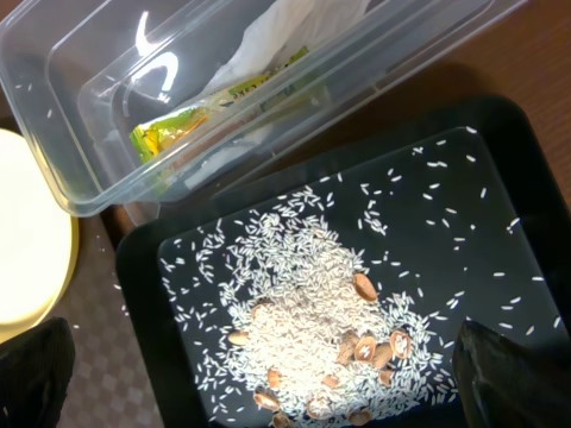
To line the hand up with the black tray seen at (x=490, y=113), how far left or right, and how far up or down? Tell me briefly.
Answer:
About 13.5 centimeters right and 3.1 centimeters up.
Would the gripper still be short of the black tray after advancing 30 centimeters in the direction it points?
Answer:
nope
